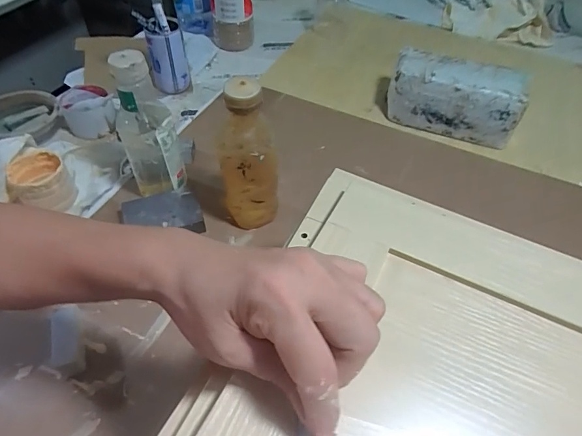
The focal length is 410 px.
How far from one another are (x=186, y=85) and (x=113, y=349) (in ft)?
1.772

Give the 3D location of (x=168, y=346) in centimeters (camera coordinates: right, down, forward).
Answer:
(-13.6, 14.3, 45.1)

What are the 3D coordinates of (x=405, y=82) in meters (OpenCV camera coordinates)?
(0.192, -0.227, 0.678)

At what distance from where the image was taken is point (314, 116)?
0.737m

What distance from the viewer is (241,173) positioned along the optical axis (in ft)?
1.556

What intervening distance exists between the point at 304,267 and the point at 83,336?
36.7 centimetres

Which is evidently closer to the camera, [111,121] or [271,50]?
[111,121]

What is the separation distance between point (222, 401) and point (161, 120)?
391 millimetres

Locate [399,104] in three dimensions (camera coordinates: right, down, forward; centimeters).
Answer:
(19.1, -19.9, 71.1)

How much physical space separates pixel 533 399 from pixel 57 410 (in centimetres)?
42.1

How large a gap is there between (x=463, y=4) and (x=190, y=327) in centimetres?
112.2

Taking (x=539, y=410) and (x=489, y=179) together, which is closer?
(x=539, y=410)

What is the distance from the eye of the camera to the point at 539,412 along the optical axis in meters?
0.226

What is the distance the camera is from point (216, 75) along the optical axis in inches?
33.22

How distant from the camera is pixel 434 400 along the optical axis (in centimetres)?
22.6

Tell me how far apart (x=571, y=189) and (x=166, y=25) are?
0.740 meters

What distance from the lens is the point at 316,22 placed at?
100.3 centimetres

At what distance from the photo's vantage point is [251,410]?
0.701 ft

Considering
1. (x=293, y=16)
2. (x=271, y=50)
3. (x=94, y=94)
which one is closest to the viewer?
(x=94, y=94)

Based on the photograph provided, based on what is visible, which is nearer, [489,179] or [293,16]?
[489,179]

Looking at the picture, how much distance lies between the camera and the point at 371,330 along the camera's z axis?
19.5cm

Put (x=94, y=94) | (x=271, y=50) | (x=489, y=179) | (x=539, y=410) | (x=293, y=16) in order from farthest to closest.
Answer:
1. (x=293, y=16)
2. (x=271, y=50)
3. (x=94, y=94)
4. (x=489, y=179)
5. (x=539, y=410)

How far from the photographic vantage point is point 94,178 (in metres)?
0.619
